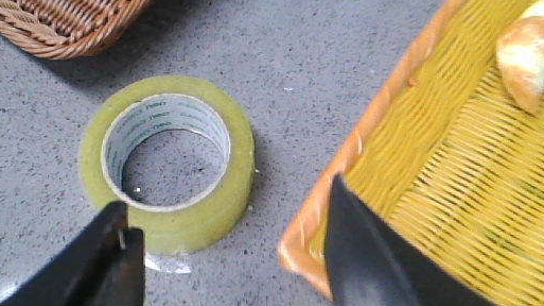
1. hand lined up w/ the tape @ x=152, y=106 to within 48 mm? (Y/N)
N.
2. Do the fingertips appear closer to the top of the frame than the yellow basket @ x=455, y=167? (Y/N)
N.
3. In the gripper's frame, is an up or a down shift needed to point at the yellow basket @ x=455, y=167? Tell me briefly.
You'd move down.
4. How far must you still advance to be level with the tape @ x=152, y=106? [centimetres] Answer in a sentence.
Along the tool axis, the tape @ x=152, y=106 sits beyond the tool tip by 23.1 cm.
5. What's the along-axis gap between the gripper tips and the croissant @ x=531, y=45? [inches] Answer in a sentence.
The gripper's remaining advance to be level with the croissant @ x=531, y=45 is 9.6 in.
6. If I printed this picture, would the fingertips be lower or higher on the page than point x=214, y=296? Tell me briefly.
In the picture, the fingertips appear higher than point x=214, y=296.
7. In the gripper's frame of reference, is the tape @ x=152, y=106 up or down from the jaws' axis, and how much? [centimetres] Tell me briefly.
Move the gripper 6.3 cm down.
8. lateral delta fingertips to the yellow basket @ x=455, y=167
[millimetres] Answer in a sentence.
To be in line with the yellow basket @ x=455, y=167, the fingertips should slide 153 mm to the right.
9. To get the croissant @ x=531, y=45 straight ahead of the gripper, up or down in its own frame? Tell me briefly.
Move down.
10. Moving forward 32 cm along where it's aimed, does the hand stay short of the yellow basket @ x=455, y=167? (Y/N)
N.
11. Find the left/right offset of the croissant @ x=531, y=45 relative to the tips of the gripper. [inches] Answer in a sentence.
Compared with the fingertips, the croissant @ x=531, y=45 sits off to the side by 8.0 in to the right.
